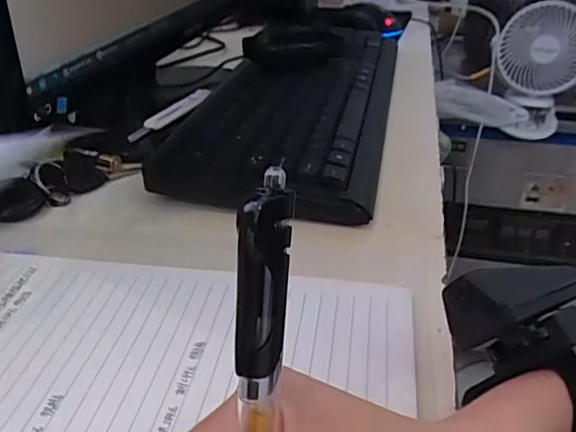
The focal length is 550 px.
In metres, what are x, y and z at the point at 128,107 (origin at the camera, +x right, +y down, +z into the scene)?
(-0.154, -0.106, 0.532)

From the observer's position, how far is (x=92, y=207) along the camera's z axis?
1.280 ft

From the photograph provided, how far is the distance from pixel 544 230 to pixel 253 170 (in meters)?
0.882

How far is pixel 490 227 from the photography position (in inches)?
43.62

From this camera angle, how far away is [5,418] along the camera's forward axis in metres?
0.236

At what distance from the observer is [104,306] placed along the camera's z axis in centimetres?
29.3

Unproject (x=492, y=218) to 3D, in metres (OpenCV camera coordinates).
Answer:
(0.409, 0.005, 1.096)

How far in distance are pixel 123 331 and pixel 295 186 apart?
15.6 cm

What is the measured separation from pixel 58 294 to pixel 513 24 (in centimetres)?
76.0

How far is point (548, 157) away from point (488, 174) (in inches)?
4.14

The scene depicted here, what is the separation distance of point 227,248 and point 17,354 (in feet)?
0.428

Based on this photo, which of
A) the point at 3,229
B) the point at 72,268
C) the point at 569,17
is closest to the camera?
the point at 72,268

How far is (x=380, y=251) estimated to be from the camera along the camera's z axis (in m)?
0.355

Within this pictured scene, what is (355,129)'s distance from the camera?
459mm

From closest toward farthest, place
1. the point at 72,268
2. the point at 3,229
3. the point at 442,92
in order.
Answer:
the point at 72,268, the point at 3,229, the point at 442,92

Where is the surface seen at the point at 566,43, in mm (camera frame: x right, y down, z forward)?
(410, -254, 811)

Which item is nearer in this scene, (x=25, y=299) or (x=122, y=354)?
(x=122, y=354)

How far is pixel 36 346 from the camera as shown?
0.271 m

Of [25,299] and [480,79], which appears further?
[480,79]

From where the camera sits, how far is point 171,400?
0.244m

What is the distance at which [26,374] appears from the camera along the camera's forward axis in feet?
0.841

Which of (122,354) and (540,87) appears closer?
(122,354)

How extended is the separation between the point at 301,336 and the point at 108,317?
0.334 feet
